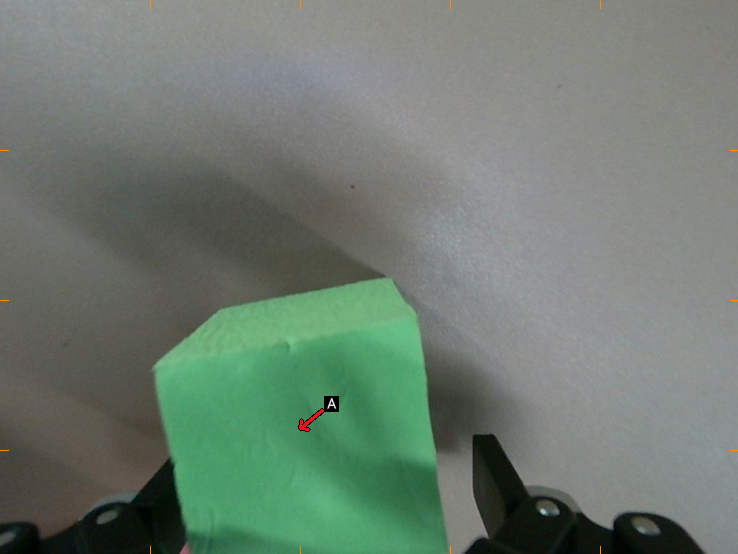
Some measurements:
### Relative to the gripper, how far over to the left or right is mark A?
0.5 centimetres to the left

